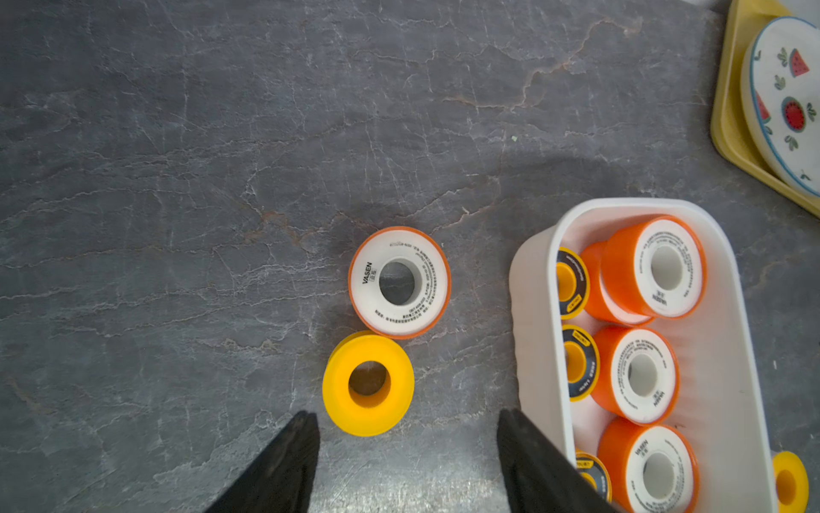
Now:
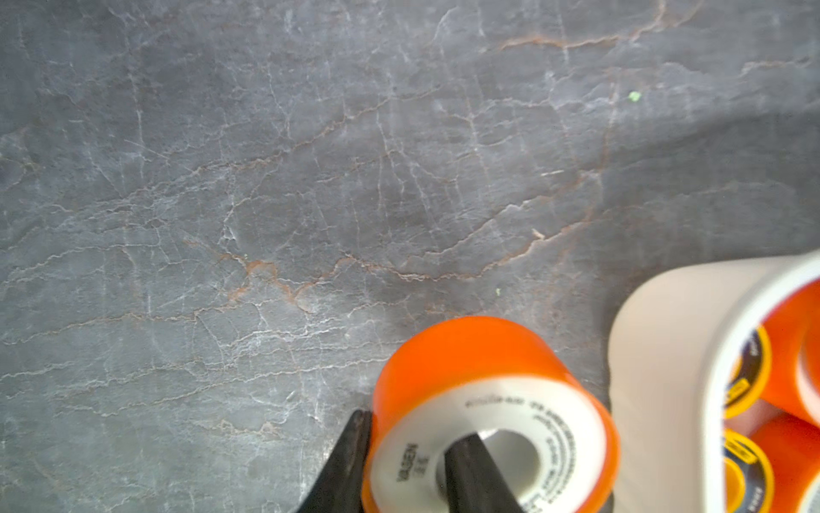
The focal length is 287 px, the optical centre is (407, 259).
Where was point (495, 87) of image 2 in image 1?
[439, 121]
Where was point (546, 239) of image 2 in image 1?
[470, 214]
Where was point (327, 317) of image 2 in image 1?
[324, 256]
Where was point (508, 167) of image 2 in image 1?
[447, 168]
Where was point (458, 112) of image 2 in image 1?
[417, 132]
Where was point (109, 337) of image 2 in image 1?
[126, 265]
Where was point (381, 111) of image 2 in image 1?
[368, 124]
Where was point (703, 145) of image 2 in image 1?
[550, 170]
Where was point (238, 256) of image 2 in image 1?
[256, 207]
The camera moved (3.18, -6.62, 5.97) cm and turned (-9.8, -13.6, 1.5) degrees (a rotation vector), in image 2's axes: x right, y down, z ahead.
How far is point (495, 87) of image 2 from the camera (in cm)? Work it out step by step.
Match in image 1: (439, 121)
Lens distortion: small, but non-square pixels can throw off triangulation
Depth by eye ≈ 14.6 cm
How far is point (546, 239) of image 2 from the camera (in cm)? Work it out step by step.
Match in image 1: (470, 214)
Lens distortion: small
With the camera's turn undone = (470, 214) rotated by (9.8, 13.6, -1.5) degrees = (550, 152)
Shift in y = 152 - 239 = -87 px
Pixels from centre = 152 - 259 = -107 px
Depth = (focal length · move down - pixels from centre · move ahead) / shift = (287 · (-6.62) - (-107) · 5.97) / (-87) = (-1899.94 - (-638.79)) / (-87) = -1261.15 / (-87) = 14.5 cm
